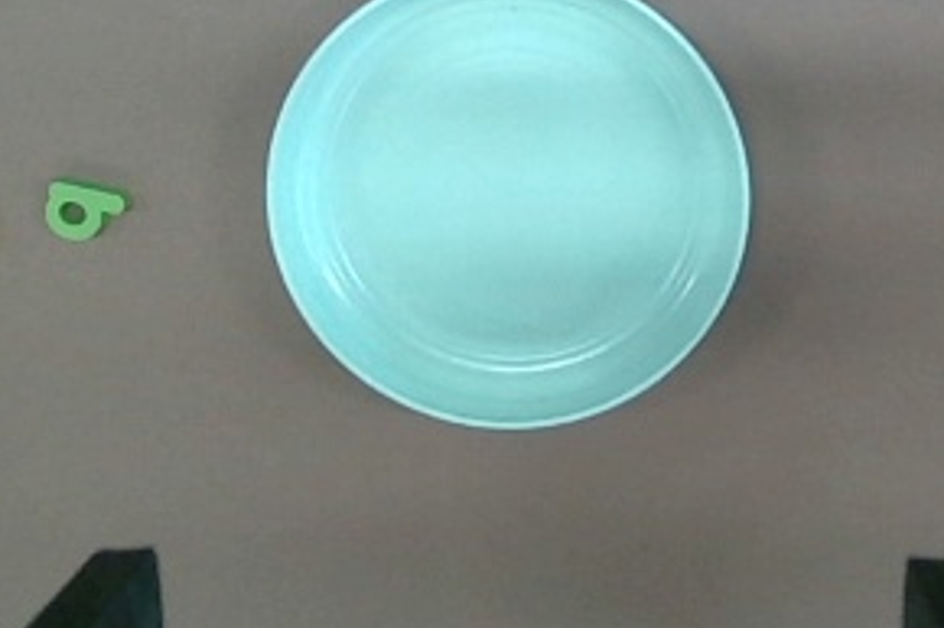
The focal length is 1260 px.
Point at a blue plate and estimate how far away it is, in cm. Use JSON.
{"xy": [509, 190], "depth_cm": 53.9}
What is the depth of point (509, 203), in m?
0.540
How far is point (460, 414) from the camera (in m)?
0.539
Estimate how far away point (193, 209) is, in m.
0.545
